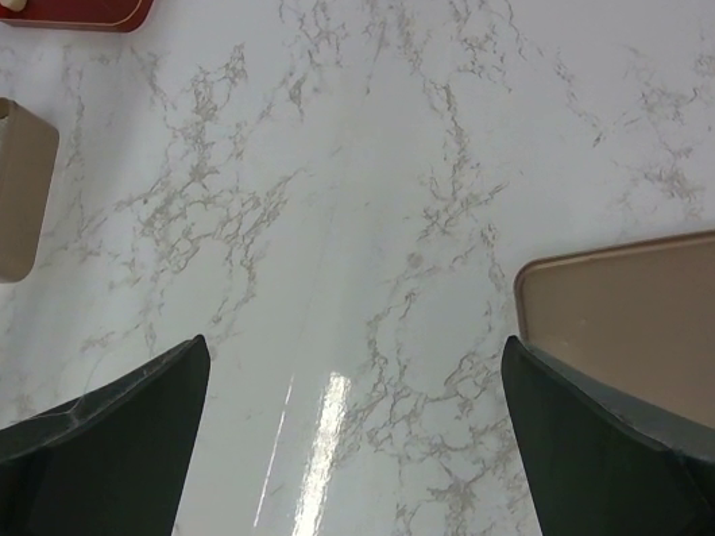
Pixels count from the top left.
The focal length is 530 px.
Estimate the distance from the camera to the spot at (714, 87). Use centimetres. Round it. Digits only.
41
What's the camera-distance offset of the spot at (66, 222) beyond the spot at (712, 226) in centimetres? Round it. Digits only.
17
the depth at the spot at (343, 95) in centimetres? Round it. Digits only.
50
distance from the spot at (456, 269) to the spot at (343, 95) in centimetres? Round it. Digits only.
20
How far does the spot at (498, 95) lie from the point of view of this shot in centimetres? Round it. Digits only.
45
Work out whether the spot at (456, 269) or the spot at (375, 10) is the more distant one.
spot at (375, 10)
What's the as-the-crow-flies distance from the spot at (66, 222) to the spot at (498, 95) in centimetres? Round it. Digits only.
45
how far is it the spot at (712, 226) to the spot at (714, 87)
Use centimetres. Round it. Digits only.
12
